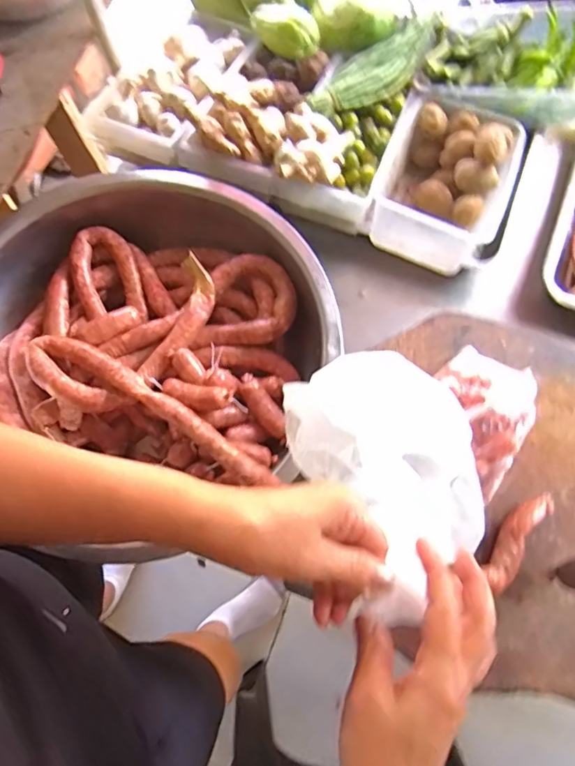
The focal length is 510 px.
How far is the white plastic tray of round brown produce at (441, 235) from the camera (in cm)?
69.8
